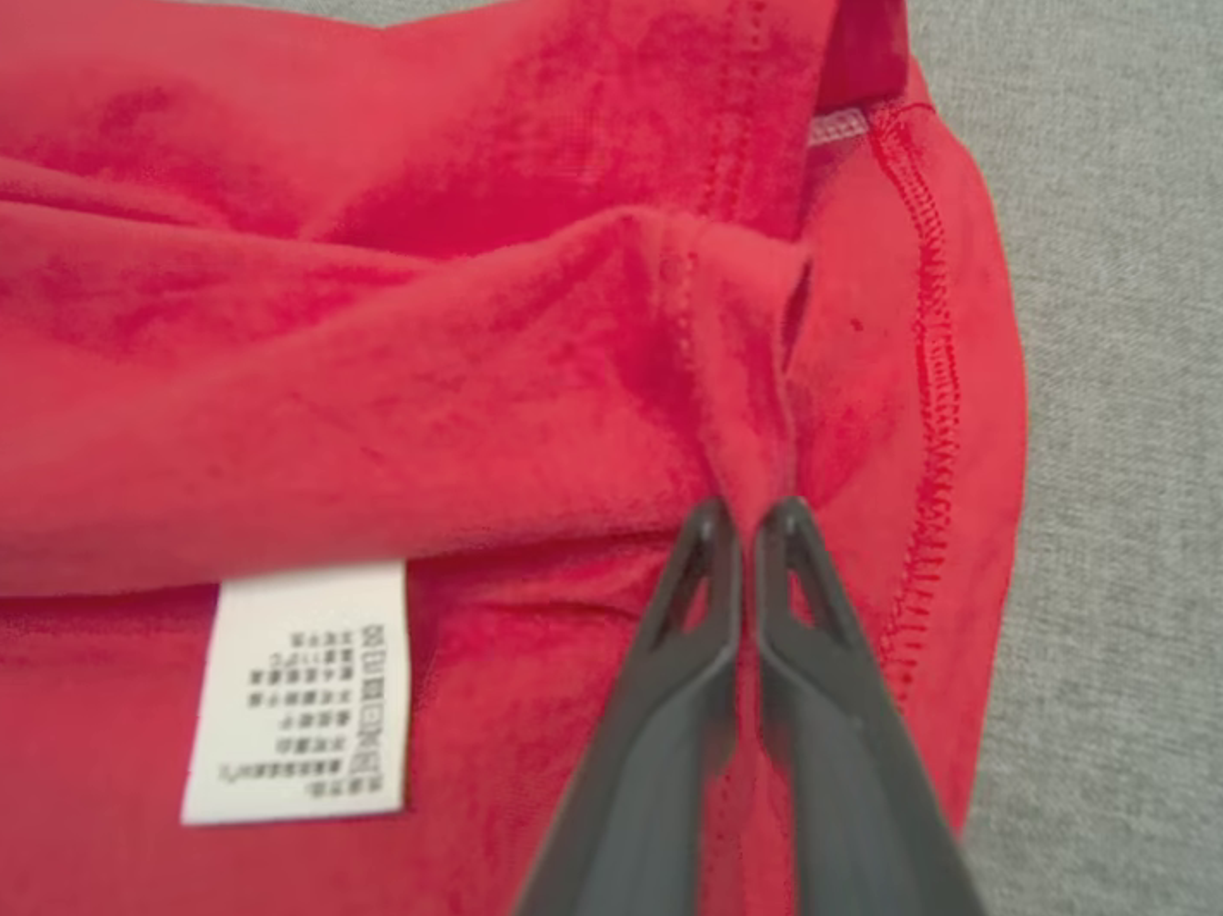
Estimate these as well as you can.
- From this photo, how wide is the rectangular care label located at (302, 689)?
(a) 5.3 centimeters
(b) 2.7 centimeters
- b
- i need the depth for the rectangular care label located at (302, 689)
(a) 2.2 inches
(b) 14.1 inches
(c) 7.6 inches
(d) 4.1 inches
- d
